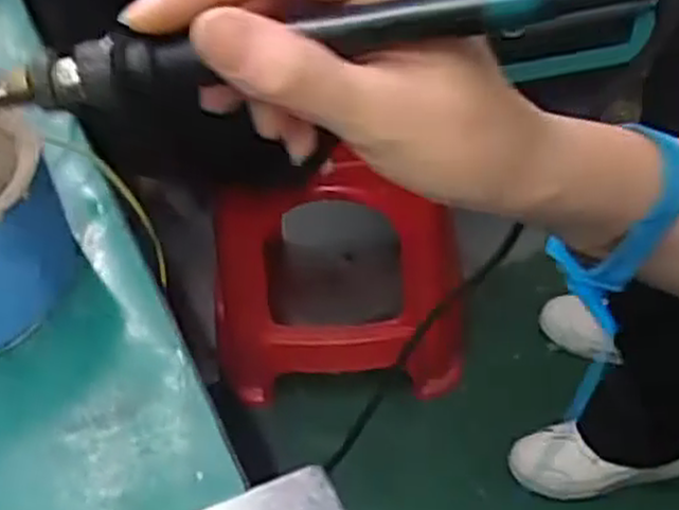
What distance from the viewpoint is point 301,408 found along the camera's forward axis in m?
1.24

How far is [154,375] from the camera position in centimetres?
33.1

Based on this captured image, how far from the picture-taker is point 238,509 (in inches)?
11.24

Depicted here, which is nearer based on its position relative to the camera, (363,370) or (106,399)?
(106,399)

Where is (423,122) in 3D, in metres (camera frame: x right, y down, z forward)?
(0.025, -0.039, 0.241)

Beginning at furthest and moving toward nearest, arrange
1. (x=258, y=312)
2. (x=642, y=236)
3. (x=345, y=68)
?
(x=258, y=312) → (x=642, y=236) → (x=345, y=68)

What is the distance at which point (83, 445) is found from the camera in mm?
314

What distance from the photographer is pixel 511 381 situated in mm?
1286

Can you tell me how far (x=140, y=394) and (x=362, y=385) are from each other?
0.91 metres

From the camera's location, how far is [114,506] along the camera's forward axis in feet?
0.96

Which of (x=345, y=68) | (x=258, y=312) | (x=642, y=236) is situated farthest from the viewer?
(x=258, y=312)

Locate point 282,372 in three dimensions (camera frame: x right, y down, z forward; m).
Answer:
(-0.084, 0.174, 1.193)

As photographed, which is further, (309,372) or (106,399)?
(309,372)

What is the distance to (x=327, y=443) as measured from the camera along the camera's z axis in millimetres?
1278

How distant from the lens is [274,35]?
0.23 meters

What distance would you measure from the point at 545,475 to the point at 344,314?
495 millimetres

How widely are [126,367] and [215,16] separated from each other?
17.1 cm

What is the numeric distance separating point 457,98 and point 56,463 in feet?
0.66

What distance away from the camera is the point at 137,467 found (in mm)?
303

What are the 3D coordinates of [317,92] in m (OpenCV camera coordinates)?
(-0.006, -0.044, 0.225)

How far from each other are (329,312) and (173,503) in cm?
116.5

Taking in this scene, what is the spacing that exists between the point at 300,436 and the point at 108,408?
3.159 feet
